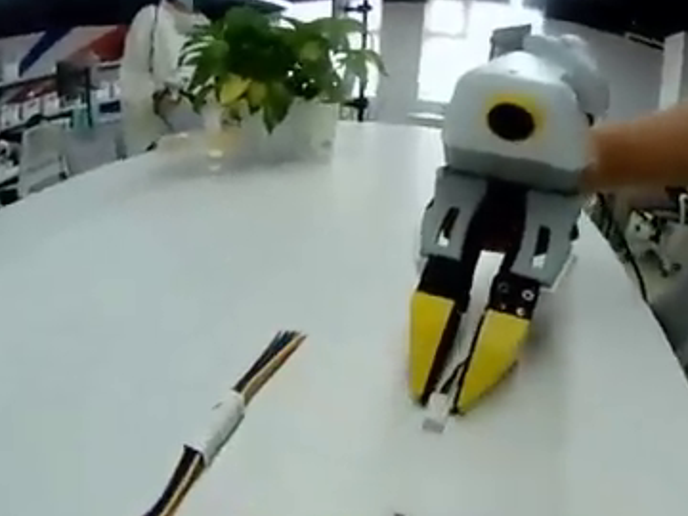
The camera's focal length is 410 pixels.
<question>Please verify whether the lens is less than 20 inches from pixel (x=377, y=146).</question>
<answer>no</answer>
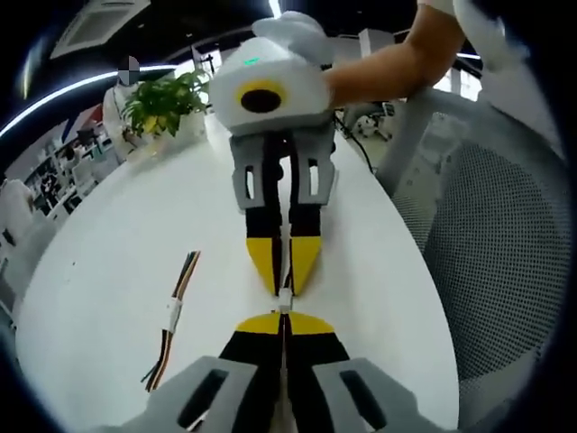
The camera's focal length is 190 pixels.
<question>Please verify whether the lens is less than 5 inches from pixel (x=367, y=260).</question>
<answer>no</answer>
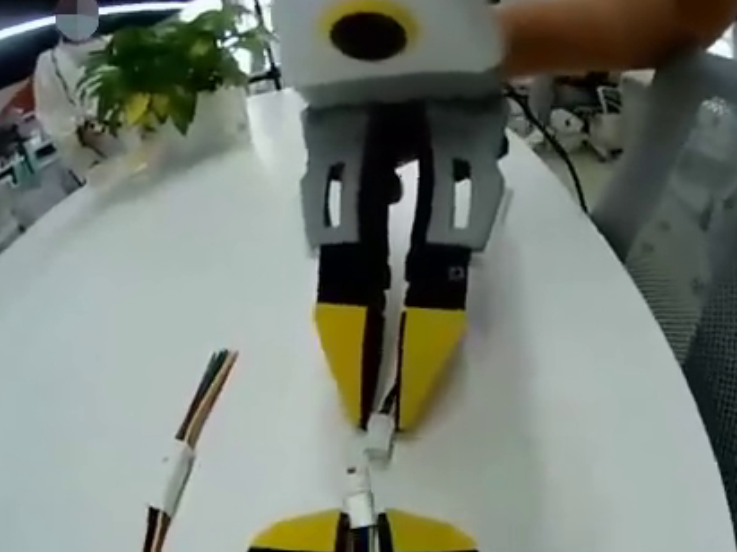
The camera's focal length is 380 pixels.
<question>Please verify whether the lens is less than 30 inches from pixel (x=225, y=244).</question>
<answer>yes</answer>
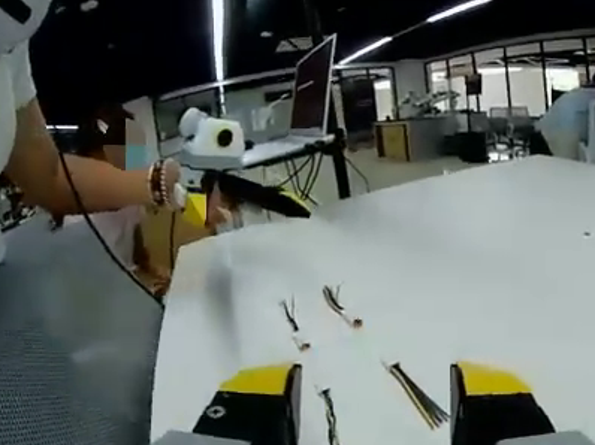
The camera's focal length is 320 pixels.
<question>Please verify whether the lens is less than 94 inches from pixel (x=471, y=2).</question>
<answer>no</answer>
